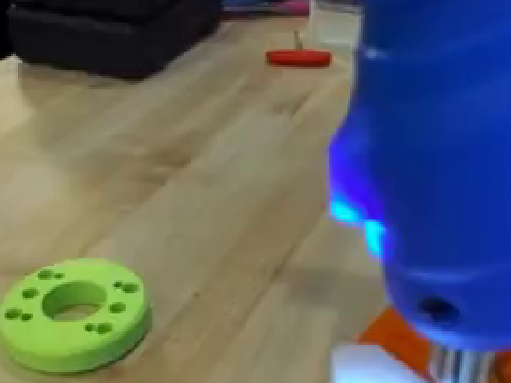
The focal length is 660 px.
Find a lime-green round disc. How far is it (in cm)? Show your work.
Location: (64, 344)
Endpoints: (2, 340), (145, 292)
Apparent size = sqrt((145 - 2)^2 + (340 - 292)^2) = 151 px
Actual size: about 8.5 cm
Depth = focal length * actual size / apparent size = 660 * 8.5 / 151 = 37.2 cm
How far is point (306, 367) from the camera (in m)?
0.393
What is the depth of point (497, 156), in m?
0.107
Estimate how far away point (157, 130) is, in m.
0.633
